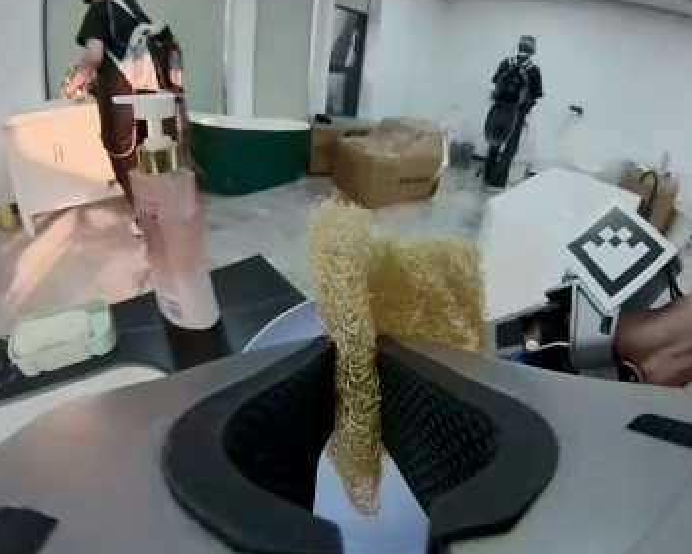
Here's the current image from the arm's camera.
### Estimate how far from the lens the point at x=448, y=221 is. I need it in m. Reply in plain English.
2.43 meters or so.

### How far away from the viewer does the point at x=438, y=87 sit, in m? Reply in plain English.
Depth: 3.89 meters.

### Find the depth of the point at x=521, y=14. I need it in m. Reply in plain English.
That's 2.59 meters.

